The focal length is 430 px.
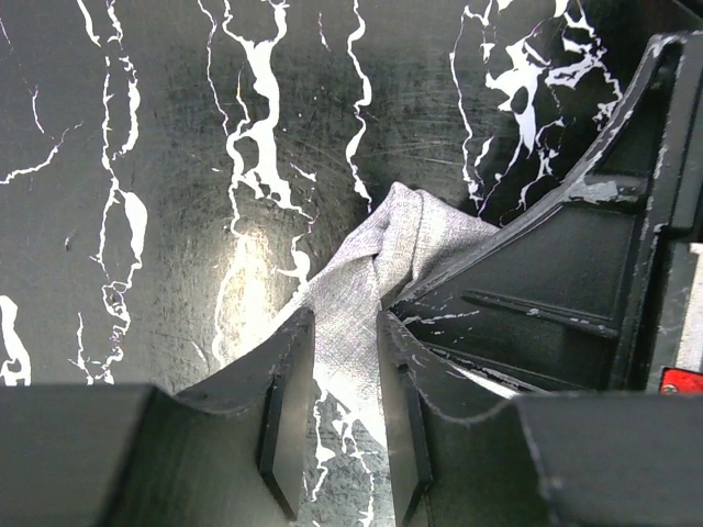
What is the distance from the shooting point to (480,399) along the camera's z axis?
76 mm

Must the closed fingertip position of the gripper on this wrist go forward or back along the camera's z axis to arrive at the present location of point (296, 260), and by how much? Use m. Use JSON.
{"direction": "forward", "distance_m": 0.026}

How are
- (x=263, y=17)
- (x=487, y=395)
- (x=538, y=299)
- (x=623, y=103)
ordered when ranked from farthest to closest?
(x=263, y=17) > (x=538, y=299) > (x=623, y=103) > (x=487, y=395)

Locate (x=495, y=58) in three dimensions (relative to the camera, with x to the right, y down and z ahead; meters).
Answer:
(0.054, -0.079, 0.160)

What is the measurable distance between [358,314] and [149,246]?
0.090 metres

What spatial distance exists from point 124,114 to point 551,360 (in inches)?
6.99

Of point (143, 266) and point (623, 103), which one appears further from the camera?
point (143, 266)

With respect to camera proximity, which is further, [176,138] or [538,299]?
[176,138]

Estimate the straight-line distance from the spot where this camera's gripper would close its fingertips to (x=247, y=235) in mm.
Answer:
58

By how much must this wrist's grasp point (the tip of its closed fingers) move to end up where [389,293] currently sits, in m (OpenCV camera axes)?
(0.016, -0.009, 0.018)

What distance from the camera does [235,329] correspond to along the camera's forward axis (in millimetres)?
181

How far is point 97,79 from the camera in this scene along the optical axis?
0.164 meters

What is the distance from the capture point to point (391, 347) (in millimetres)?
108

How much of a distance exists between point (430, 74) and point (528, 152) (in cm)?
4.9

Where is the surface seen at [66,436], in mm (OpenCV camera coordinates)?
(-22, 13, 32)

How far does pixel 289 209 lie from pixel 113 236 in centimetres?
7.4

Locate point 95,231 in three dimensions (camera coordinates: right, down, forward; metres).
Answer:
(-0.106, -0.015, 0.175)

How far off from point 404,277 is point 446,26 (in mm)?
95

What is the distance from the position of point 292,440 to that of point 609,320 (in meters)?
0.091

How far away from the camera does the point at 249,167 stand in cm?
16.9

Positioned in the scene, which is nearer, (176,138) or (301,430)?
(301,430)

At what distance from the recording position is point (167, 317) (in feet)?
0.594

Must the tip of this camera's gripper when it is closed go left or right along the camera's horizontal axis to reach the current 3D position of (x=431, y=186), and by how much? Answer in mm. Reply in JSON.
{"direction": "right", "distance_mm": 33}

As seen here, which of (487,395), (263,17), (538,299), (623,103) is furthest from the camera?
(263,17)

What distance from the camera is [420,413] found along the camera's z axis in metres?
0.067

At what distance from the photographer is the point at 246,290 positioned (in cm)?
17.8

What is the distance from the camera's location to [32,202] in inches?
6.84
